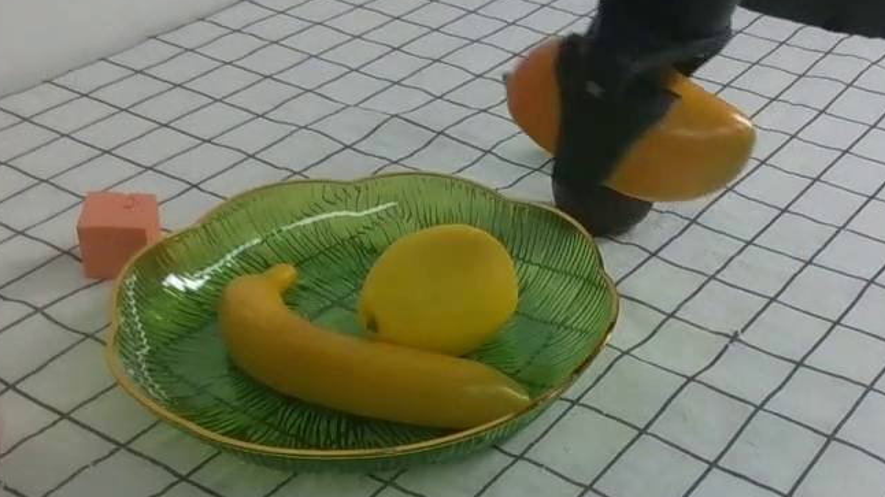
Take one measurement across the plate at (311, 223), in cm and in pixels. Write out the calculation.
True span ≈ 24.5 cm
Edges: (107, 341), (617, 305)
Span in the image = √((617 - 107)² + (341 - 305)²) = 511 px
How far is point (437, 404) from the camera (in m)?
0.564
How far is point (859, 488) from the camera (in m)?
0.574
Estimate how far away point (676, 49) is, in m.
0.537
